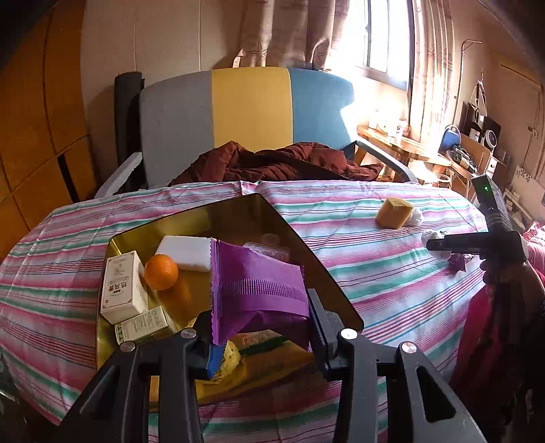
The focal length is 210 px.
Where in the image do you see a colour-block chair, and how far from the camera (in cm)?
[252,116], 85.4 cm

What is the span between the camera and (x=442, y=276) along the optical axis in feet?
0.938

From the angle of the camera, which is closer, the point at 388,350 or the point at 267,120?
the point at 388,350

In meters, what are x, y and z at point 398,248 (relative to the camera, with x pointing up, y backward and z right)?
(-0.020, -0.343, 0.248)

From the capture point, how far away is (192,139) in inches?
33.94

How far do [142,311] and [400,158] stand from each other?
121.6cm

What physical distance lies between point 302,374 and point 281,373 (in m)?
0.023

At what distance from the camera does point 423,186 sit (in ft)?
1.898

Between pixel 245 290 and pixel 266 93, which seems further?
pixel 266 93

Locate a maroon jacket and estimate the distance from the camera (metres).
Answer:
(272, 163), 0.613 metres

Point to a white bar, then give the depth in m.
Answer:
(187,253), 0.298 m

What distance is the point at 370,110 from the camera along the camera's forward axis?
1155 mm

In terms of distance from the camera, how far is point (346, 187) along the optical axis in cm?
50.7

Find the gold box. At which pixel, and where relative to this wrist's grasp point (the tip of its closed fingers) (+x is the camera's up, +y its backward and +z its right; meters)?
[238,218], offset (0.069, -0.238, -0.052)

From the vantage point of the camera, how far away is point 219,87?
0.769 metres

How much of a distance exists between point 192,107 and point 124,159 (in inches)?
18.41

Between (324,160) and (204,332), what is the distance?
0.649 metres

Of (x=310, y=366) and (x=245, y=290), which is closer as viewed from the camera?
(x=245, y=290)

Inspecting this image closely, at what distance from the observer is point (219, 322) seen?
75 millimetres

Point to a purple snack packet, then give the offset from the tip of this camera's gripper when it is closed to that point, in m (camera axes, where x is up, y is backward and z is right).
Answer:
(255,289), offset (0.013, 0.045, -0.005)

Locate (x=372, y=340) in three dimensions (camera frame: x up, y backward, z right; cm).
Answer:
(-12.5, -21.1, 12.8)

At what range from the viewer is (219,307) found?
0.078m
